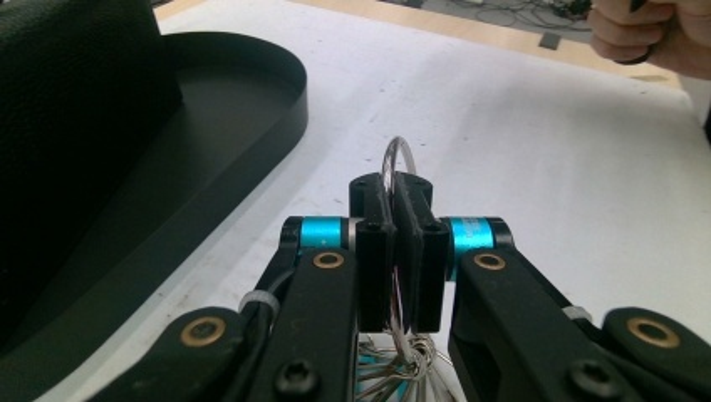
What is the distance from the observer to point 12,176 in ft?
0.477

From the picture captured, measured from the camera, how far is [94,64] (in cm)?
18.3

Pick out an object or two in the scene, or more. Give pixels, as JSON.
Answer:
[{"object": "key ring", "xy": [399, 159]}]

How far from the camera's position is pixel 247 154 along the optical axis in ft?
0.646

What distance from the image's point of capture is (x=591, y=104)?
0.989ft

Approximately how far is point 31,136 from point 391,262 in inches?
6.50

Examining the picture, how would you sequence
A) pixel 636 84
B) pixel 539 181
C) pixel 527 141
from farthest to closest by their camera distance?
1. pixel 636 84
2. pixel 527 141
3. pixel 539 181

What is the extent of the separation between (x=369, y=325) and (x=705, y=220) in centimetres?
24.6

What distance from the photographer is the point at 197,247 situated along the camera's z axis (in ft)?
0.607

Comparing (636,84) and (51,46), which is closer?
(51,46)

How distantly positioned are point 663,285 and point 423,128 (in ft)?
0.546

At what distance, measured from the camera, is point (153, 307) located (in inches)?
6.41

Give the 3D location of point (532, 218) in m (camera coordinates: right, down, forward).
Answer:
(0.103, 0.010, 0.211)

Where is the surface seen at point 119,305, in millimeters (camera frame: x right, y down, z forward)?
(-98, 44, 151)

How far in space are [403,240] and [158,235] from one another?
120 mm

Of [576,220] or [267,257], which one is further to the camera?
[576,220]

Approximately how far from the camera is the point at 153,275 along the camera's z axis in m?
0.163

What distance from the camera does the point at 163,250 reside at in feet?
0.536
